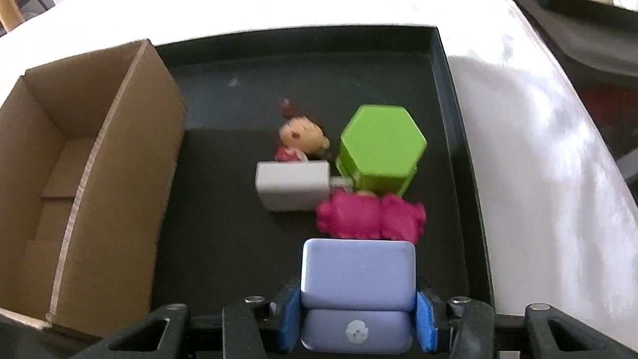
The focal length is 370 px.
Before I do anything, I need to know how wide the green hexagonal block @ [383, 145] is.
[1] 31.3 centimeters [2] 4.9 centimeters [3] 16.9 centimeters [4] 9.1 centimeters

2

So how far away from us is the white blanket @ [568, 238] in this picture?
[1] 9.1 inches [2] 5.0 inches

1

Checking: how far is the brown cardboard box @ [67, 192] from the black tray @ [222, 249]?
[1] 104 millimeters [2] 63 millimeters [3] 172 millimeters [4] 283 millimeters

3

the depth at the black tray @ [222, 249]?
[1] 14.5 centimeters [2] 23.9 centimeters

2

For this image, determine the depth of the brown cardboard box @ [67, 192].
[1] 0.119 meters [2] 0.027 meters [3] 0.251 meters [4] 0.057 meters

3

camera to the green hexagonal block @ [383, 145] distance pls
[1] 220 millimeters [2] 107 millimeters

1

